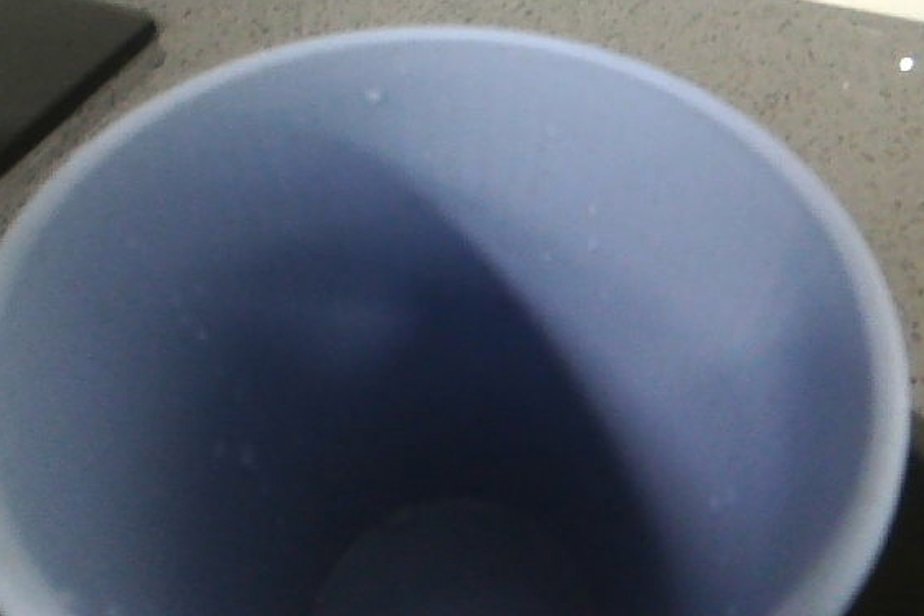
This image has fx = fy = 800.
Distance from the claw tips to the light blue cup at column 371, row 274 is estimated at 31 mm.
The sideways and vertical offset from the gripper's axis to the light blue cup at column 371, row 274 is 21 mm left and 20 mm up.
